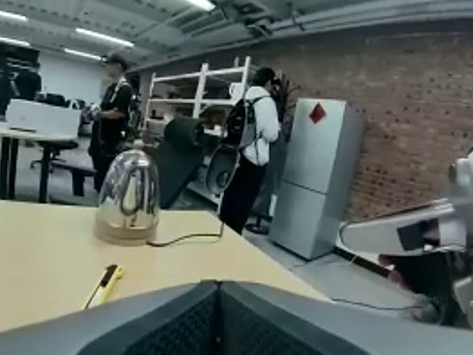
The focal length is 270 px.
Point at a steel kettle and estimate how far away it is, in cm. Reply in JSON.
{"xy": [130, 199], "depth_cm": 58.4}
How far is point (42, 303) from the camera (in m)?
0.338
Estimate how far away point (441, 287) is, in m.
0.182
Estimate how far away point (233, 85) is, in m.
3.464
